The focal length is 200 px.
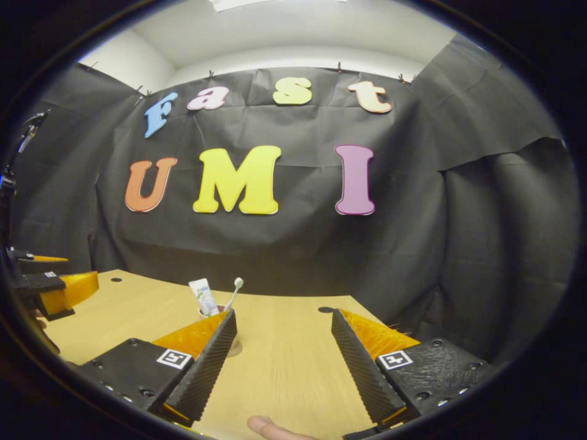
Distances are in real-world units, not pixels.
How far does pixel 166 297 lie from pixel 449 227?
3.894ft

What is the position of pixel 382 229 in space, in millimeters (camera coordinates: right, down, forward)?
(355, 41, 719)

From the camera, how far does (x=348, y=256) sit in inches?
28.72

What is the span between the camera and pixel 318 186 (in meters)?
0.727

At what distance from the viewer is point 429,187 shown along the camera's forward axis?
2.295 ft

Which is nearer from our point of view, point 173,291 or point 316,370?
point 316,370

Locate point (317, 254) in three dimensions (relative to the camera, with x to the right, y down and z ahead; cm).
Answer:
(9.1, 15.0, 73.3)

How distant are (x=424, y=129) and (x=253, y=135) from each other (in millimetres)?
842

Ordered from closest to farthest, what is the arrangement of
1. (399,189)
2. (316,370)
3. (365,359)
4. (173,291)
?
(365,359) < (316,370) < (173,291) < (399,189)

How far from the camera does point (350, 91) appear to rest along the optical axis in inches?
31.17

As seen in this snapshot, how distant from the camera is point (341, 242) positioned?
729 millimetres

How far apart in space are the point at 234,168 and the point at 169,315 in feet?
2.213

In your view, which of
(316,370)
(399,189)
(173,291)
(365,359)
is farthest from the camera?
(399,189)

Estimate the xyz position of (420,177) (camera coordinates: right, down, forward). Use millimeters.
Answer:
(559, -215, 708)

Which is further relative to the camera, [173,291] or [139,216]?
[139,216]

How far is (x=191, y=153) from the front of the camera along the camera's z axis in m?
0.781

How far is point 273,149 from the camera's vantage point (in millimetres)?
759

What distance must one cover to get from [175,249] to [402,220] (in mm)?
966

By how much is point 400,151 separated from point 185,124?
3.506ft

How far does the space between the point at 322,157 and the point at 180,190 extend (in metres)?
0.637

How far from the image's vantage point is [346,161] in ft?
2.366

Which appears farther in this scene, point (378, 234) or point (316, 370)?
point (378, 234)

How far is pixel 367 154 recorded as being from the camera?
718 mm
